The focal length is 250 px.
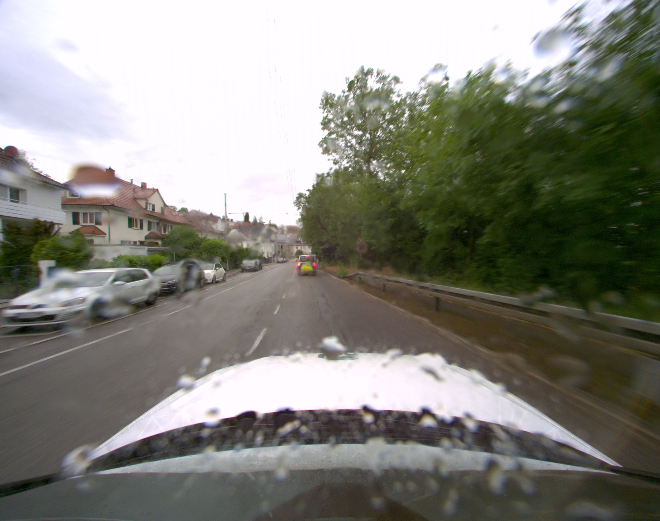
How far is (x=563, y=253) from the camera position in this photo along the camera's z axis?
553cm

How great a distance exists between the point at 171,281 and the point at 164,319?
19.2 feet

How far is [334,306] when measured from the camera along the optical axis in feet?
26.3

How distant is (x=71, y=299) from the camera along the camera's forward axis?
6328 millimetres

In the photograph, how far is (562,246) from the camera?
563cm

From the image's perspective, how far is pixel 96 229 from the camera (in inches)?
1002

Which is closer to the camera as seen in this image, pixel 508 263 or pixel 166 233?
pixel 508 263

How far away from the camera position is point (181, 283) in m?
12.3

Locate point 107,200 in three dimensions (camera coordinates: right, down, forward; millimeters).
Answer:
(-23797, -6095, 25900)

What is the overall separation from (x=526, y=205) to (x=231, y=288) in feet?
44.3

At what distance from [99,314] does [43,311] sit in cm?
108

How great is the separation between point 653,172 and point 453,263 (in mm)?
6947

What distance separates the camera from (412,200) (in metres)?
9.81

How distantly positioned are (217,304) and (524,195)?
958 cm

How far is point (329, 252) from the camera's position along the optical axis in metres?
35.2

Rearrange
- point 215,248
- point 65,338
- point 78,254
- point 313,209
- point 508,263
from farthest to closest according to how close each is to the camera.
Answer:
point 313,209 > point 215,248 > point 78,254 > point 508,263 > point 65,338

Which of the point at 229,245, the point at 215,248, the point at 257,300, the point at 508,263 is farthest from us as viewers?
the point at 229,245

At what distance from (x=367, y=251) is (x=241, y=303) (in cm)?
1384

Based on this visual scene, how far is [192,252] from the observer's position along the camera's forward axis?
3222 centimetres

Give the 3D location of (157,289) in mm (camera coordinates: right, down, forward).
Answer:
(-7052, 1200, 9811)

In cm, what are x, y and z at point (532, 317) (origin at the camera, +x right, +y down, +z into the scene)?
(281, 82, 351)

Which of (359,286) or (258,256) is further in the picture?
(258,256)

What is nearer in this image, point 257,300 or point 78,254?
point 257,300
